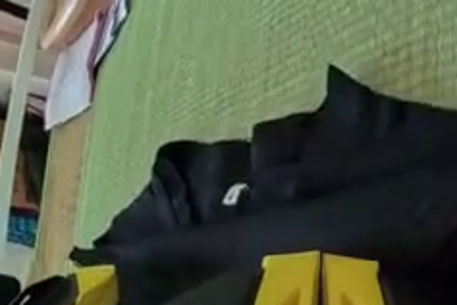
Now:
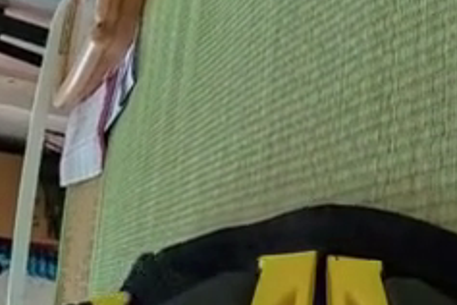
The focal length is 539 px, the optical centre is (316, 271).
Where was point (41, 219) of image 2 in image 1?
[21, 184]
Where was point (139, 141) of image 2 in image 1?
[131, 70]
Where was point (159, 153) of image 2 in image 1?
[153, 69]
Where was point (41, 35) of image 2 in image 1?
out of view
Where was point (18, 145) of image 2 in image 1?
out of view
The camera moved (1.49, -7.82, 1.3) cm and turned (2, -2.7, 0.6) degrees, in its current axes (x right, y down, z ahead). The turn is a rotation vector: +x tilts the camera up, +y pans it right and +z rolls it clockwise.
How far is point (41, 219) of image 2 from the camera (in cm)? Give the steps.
In image 1: (21, 184)
Lens distortion: too large to triangulate
Depth ~ 243.4 cm
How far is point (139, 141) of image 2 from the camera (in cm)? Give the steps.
In image 1: (131, 70)
Lens distortion: too large to triangulate
Depth ~ 66.0 cm
